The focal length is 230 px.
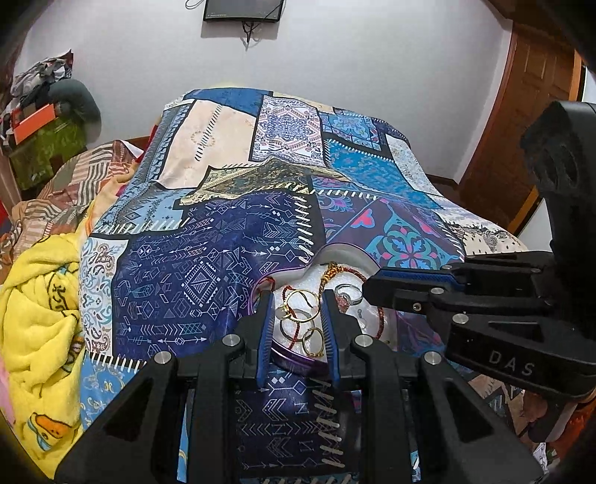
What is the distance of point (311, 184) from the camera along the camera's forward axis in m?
0.275

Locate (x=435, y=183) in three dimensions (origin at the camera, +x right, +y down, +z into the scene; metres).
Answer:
(1.291, -0.535, 1.847)

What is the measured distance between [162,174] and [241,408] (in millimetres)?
363

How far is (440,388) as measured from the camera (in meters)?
0.048

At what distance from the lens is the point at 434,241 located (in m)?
0.238

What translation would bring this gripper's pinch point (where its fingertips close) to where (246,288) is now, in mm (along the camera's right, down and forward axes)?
(-37, 1, 29)

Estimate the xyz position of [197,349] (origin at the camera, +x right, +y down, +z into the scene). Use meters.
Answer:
(-0.072, 0.078, 0.139)

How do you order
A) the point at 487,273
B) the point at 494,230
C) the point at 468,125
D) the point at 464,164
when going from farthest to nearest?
the point at 464,164, the point at 468,125, the point at 494,230, the point at 487,273

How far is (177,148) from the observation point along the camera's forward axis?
0.361 m

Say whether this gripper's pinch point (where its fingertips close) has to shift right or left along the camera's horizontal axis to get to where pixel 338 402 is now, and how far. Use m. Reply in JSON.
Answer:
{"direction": "right", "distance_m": 0.025}

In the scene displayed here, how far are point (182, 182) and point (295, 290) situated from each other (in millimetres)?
292

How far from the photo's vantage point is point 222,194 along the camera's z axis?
0.857ft

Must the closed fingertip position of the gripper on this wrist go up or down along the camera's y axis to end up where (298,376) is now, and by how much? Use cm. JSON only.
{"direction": "down", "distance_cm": 5.4}

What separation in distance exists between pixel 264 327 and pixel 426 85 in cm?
182.4

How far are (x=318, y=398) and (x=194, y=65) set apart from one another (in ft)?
4.692

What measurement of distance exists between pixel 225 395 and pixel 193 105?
56.9 cm

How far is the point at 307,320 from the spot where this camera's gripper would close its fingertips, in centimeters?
1.9

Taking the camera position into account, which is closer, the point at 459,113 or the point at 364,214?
the point at 364,214

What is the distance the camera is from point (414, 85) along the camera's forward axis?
1167 millimetres

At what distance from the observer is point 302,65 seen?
40.36 inches

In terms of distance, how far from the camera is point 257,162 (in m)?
0.420

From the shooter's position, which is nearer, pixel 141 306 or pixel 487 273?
pixel 487 273

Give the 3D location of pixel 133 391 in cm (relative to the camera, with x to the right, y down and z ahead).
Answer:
(-5.1, 4.7, 4.5)

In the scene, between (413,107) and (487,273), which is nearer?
(487,273)

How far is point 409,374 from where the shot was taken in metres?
0.061

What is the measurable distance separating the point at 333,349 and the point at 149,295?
160 millimetres

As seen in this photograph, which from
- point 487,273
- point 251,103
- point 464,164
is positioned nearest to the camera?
point 487,273
